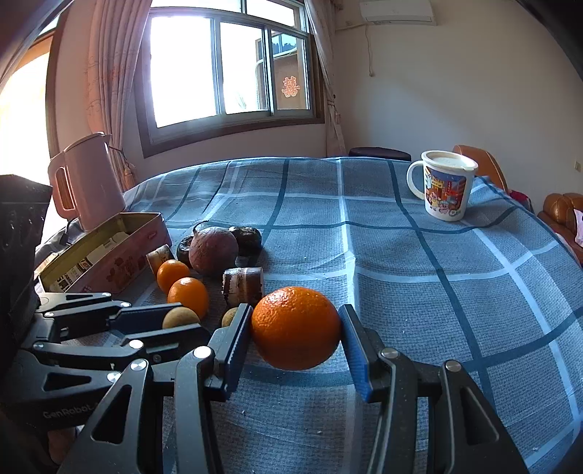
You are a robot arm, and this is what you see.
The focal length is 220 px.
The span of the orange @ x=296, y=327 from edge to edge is 4.3 centimeters.
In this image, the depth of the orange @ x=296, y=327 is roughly 9.4 centimeters.
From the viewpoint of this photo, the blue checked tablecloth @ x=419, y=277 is 19.8 centimeters away.
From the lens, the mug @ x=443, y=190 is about 26.9 centimeters away.
